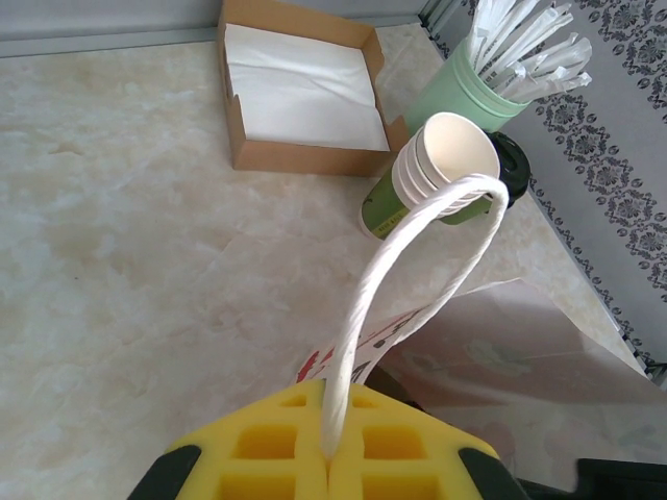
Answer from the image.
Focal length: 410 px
(1) Can you tell how far the spot at pixel (570,23) is from the camera?
A. 185.8 centimeters
B. 325.4 centimeters
C. 106.1 centimeters
D. 60.6 centimeters
Solution: D. 60.6 centimeters
(2) Order the spot at pixel (154,394) and the spot at pixel (405,295) by distance to the camera: which is closest?
A. the spot at pixel (405,295)
B. the spot at pixel (154,394)
Solution: B. the spot at pixel (154,394)
(3) Along the viewing direction, how far away is the spot at pixel (148,425)?
A. 18.8 centimeters
B. 33.6 centimeters
C. 60.1 centimeters
Solution: B. 33.6 centimeters
(4) Estimate how far from the lens the spot at pixel (319,83) is.
A. 112.3 centimeters
B. 52.8 centimeters
Solution: B. 52.8 centimeters
(5) What's the distance from my viewpoint to the spot at pixel (450,90)?
A. 47.0 centimeters
B. 10.4 centimeters
C. 22.1 centimeters
Solution: A. 47.0 centimeters
(6) Straight-line distance, the spot at pixel (154,394) to the spot at pixel (436,441)?
A. 92.4 centimeters
B. 33.6 centimeters
C. 47.1 centimeters
D. 65.9 centimeters
Solution: B. 33.6 centimeters
